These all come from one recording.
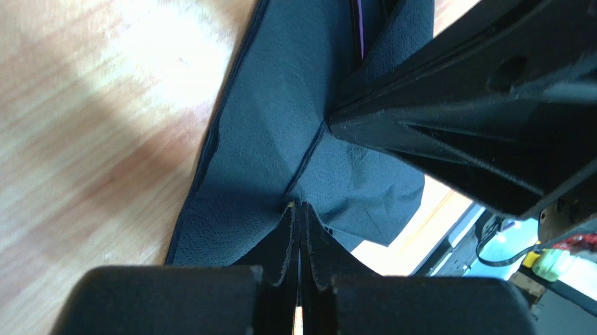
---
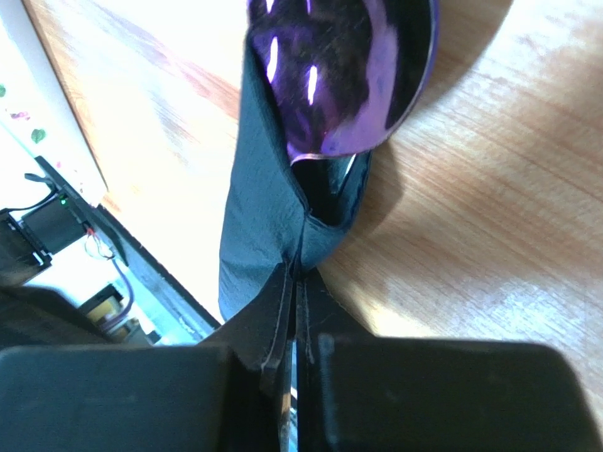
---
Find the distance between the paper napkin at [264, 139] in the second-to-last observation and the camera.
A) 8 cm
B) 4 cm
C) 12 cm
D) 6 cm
C) 12 cm

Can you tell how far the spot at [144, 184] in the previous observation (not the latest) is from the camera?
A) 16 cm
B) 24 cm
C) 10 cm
C) 10 cm

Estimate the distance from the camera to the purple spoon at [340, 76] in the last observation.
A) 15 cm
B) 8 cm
B) 8 cm

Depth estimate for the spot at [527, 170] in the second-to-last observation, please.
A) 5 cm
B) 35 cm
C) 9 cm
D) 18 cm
C) 9 cm

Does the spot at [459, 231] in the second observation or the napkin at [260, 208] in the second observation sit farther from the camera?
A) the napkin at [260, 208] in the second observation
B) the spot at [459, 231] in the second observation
A) the napkin at [260, 208] in the second observation

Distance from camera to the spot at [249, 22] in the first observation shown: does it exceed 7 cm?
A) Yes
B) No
A) Yes

